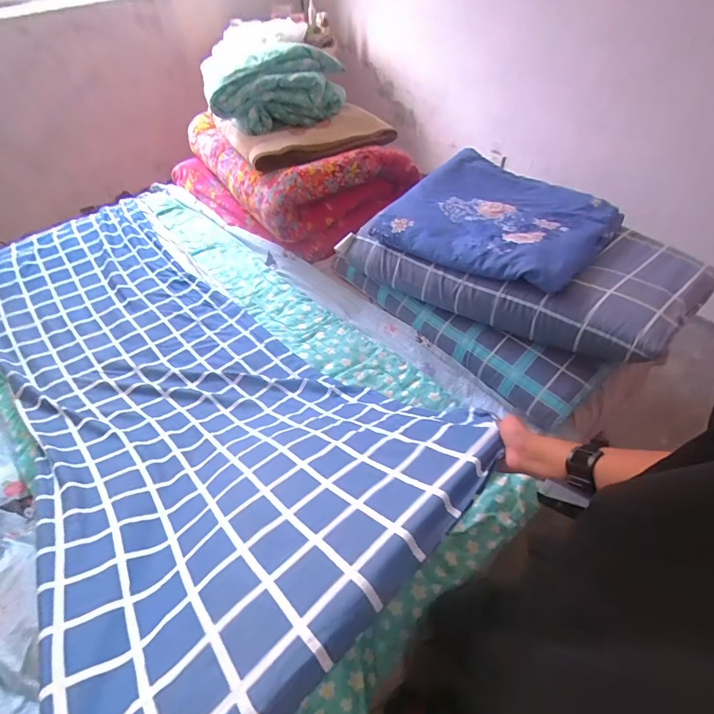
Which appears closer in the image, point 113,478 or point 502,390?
point 113,478

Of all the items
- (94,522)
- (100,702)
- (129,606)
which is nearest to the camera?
(100,702)

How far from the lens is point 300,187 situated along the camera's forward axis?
51.54 inches

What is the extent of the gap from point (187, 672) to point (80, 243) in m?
1.531

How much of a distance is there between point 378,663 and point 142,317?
1.114 metres

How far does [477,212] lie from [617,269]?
383mm

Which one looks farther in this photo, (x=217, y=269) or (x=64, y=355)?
(x=217, y=269)

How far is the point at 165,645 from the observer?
1.538ft

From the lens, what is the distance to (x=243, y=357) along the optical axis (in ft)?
3.782

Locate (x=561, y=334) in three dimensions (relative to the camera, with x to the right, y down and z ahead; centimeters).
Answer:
(47.2, -5.3, 94.3)

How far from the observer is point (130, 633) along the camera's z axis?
0.502 m

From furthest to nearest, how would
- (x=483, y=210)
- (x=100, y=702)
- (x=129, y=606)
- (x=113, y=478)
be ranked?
(x=483, y=210) → (x=113, y=478) → (x=129, y=606) → (x=100, y=702)

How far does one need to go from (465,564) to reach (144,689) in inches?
24.24

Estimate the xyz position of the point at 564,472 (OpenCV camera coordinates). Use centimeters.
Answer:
(26.2, 14.6, 51.9)

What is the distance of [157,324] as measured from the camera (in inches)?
49.74

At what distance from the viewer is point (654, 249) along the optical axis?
1.072m

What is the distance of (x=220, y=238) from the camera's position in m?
1.542

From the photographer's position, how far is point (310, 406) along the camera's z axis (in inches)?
38.30

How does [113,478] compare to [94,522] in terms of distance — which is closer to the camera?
[94,522]

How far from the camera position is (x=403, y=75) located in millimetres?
2115

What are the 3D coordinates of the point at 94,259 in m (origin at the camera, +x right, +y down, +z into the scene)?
(-0.921, -0.343, 1.440)

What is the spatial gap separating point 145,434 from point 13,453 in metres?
0.375

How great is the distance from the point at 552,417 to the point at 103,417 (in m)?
1.087
